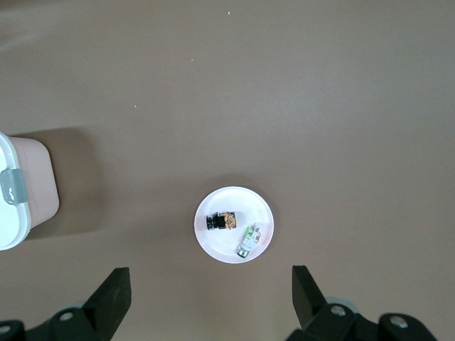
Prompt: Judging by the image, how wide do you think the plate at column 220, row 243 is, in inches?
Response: 7.3

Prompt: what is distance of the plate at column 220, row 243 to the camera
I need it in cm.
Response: 65.7

